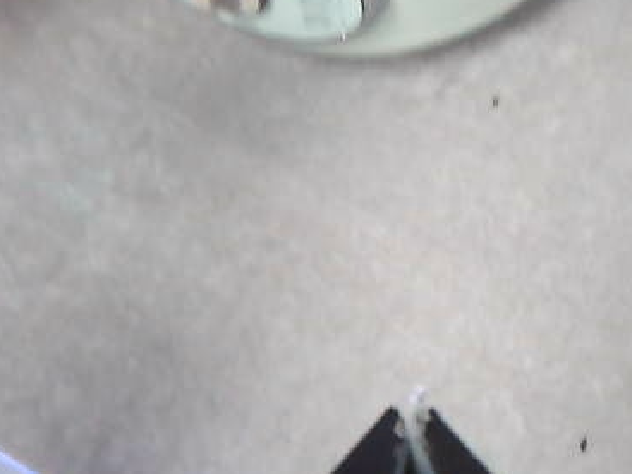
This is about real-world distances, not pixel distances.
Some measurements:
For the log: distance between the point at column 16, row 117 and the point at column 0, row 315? About 4.0 in
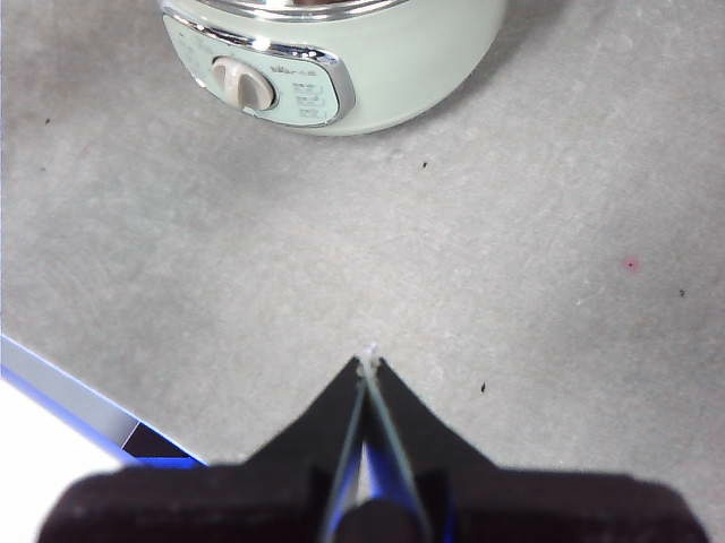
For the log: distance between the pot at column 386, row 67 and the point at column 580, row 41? About 7.4 in
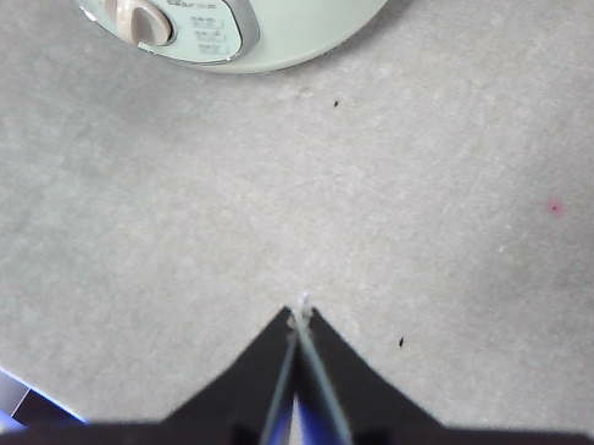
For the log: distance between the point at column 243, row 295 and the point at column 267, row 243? About 1.5 in
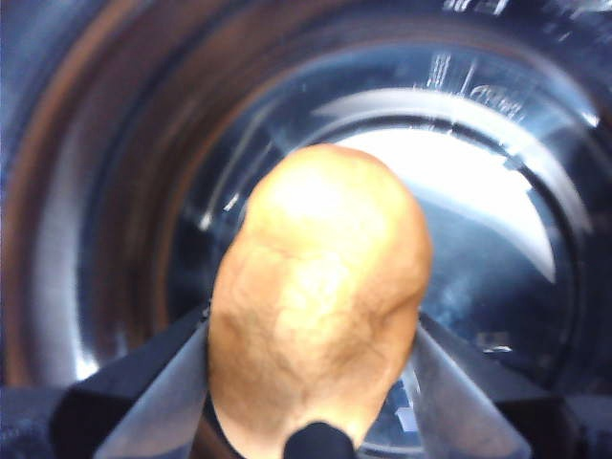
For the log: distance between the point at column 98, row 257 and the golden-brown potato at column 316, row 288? About 3.6 in
